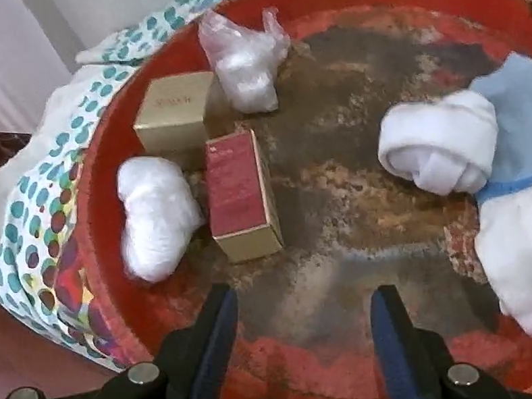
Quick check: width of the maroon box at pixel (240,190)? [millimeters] Best guess: 33 millimeters.
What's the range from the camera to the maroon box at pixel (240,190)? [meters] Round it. About 0.20 meters from the camera.
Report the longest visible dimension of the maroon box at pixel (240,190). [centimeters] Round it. I'd say 7 centimeters.
